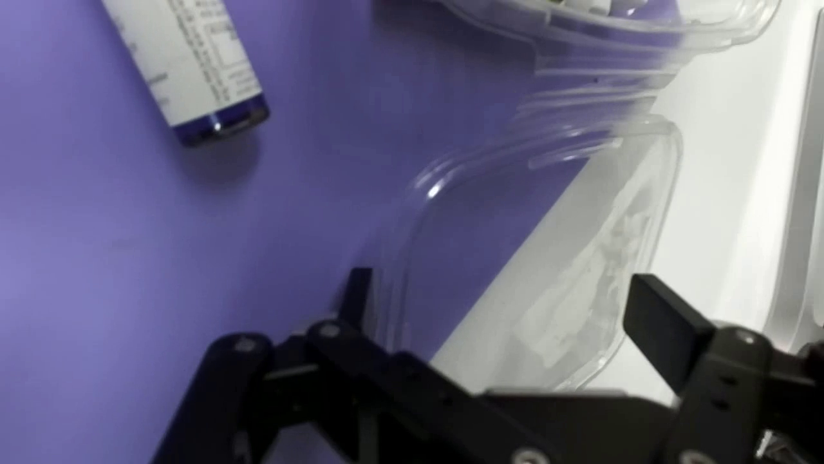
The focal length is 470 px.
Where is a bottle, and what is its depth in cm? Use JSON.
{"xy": [178, 34], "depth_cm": 10.3}
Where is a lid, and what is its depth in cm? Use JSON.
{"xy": [519, 240], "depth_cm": 21.1}
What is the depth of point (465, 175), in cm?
18.7
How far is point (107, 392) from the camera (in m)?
0.126
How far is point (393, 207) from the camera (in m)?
0.169
